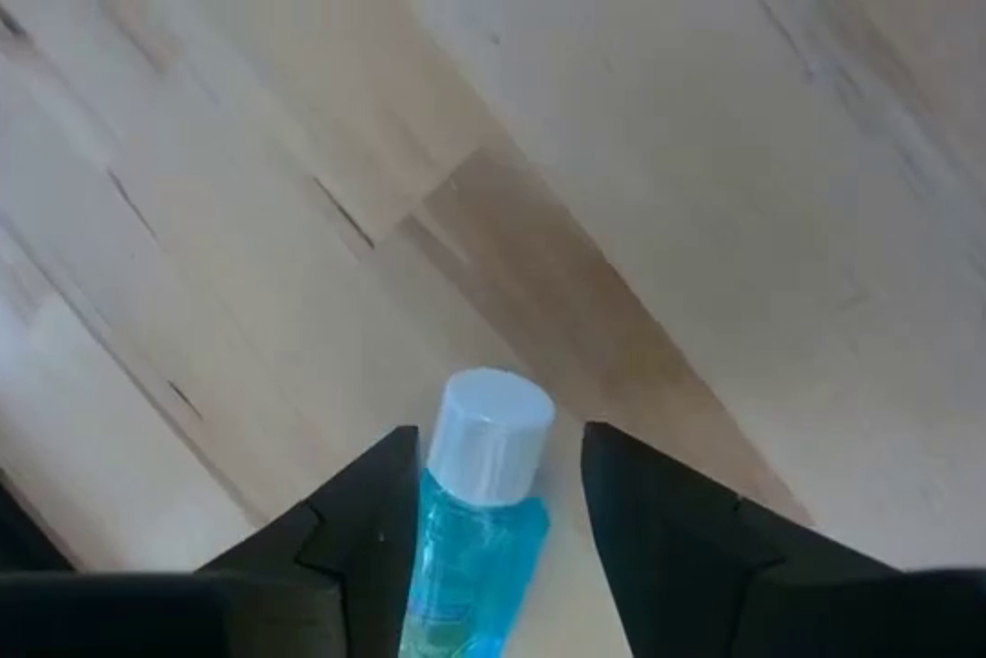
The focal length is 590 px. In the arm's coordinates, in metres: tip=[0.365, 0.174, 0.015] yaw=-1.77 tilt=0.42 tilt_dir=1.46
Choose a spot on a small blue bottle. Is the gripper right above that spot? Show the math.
Small blue bottle: pixel (472, 532)
Going straight down, the gripper lands at: (522, 416)
Error right in the picture ≈ -0.008 m
Error up in the picture ≈ -0.027 m
Picture right, in the arm's axes = (cos(yaw), sin(yaw)) = (cos(-1.77), sin(-1.77)) = (-0.198, -0.980)
Picture up, in the arm's axes = (-sin(yaw), cos(yaw)) = (0.980, -0.198)
Move = error right · picture right + error up · picture up = -0.008 · (-0.198, -0.980) + (-0.027) · (0.980, -0.198) = (-0.025, 0.013) m
New position = tip + move = (0.365, 0.174) + (-0.025, 0.013) = (0.340, 0.187) m
Length of the move = √((-0.025)² + 0.013²) = 0.028 m
Lined up (within 0.02 m)? 0.028 ≥ 0.02, so no
